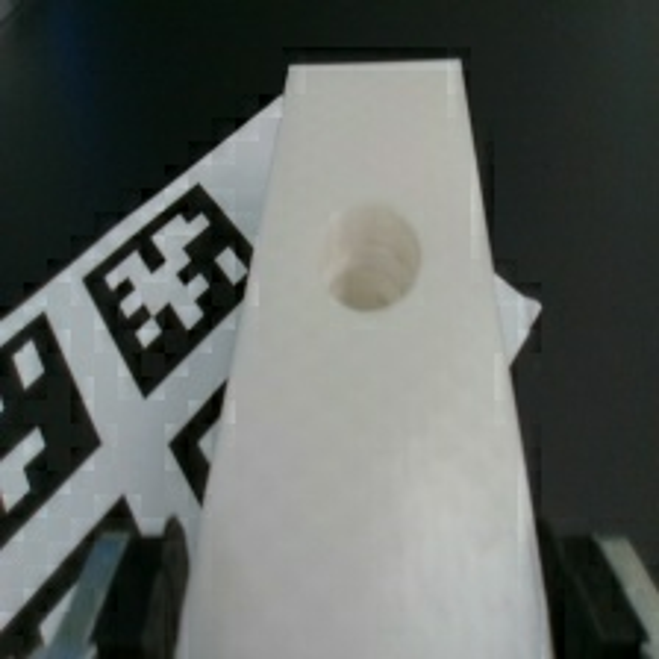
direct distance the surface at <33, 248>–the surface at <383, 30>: 17.3 centimetres
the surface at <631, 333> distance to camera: 14.1 centimetres
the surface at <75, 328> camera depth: 15.6 centimetres
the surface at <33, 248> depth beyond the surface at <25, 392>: 3.4 centimetres
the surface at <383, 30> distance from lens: 24.7 centimetres
